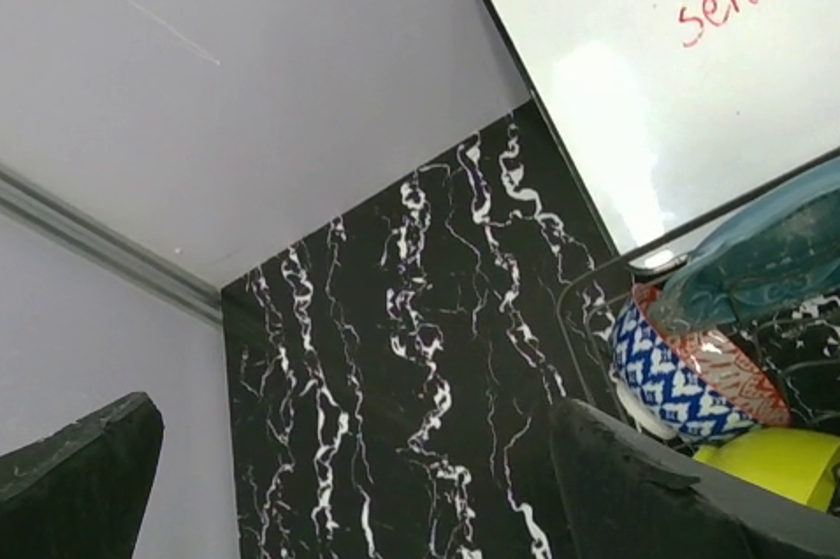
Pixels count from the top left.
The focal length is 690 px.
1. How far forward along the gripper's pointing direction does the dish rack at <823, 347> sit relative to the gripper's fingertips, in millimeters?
197
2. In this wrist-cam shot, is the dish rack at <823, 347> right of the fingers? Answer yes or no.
Yes.
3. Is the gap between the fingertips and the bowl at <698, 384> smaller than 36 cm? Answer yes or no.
Yes.
